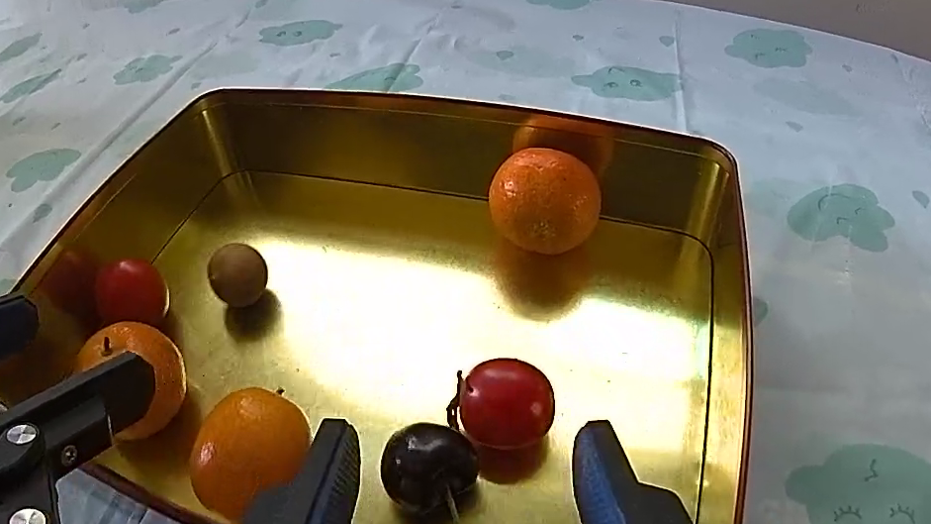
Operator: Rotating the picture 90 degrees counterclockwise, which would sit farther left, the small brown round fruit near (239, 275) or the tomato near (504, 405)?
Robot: the small brown round fruit
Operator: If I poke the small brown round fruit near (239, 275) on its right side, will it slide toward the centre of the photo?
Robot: no
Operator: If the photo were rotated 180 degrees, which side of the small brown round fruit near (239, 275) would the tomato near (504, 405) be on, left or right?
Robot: left
